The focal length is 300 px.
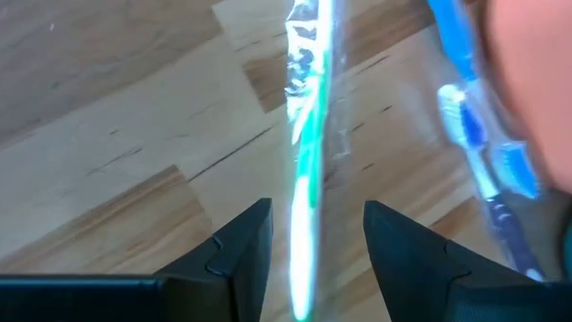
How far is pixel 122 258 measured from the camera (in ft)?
0.378

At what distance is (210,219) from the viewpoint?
0.122m

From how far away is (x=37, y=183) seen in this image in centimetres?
10.3

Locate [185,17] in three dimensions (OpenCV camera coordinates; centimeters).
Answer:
(-3.6, -5.1, 10.8)

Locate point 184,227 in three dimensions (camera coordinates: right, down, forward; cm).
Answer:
(-4.0, 2.6, 12.0)

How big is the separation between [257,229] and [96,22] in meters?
0.088

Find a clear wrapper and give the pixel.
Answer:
(309, 169)

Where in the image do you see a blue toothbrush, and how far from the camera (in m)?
[473,127], 0.134 m

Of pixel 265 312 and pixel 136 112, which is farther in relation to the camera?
pixel 265 312

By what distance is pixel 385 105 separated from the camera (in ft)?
0.447

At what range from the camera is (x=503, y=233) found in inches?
6.51

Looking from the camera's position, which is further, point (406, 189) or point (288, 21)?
point (406, 189)

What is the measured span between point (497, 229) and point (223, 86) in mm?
164

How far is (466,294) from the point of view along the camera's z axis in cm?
5.1

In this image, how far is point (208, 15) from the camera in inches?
4.32

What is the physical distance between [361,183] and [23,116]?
13.0 cm

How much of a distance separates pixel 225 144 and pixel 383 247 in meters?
0.069

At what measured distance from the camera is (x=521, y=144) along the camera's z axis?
0.476ft

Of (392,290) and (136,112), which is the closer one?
(392,290)
